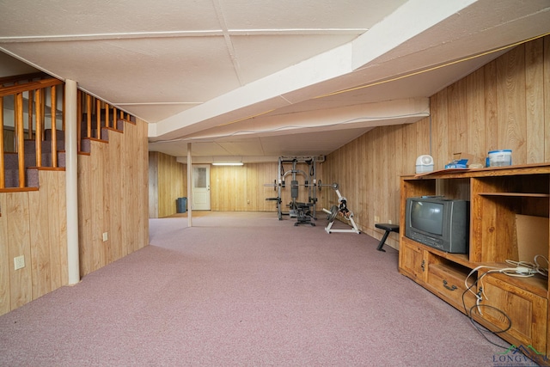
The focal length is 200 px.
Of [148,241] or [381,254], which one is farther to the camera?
[148,241]

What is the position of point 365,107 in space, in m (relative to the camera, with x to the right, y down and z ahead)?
(1.25, -1.05, 2.70)

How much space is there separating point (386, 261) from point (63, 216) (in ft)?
12.5

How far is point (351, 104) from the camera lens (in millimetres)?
2727

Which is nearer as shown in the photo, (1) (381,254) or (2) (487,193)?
(2) (487,193)

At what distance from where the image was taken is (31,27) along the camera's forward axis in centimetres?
128

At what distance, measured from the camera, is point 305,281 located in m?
2.11

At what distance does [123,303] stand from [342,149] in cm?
546

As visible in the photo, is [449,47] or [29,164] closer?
[449,47]

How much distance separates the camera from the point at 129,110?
9.31 ft

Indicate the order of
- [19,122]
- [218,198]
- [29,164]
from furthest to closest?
[218,198], [29,164], [19,122]

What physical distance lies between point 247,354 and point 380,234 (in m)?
3.25

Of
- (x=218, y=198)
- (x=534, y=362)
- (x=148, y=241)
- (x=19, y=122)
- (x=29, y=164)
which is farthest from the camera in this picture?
(x=218, y=198)

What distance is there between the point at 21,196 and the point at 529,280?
3.93m

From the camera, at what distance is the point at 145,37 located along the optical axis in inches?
54.2

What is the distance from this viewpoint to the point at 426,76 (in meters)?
2.00

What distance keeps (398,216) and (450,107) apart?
169cm

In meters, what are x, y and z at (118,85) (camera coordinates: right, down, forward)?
(-1.67, -1.04, 2.09)

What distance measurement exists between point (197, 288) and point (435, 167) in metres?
3.05

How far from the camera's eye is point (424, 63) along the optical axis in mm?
1419

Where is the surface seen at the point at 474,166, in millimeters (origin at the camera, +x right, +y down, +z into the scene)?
(1612, -139, 1584)

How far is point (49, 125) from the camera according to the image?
362 centimetres

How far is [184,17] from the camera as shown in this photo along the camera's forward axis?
121 cm
